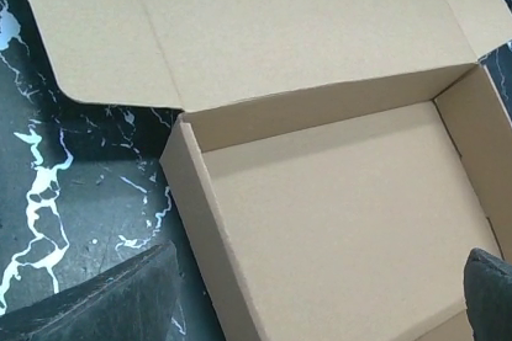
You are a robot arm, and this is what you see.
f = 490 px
Is the edge-on cardboard seen at (x=306, y=28) less than 0.4 m from the gripper's fingertips?
A. No
B. Yes
B
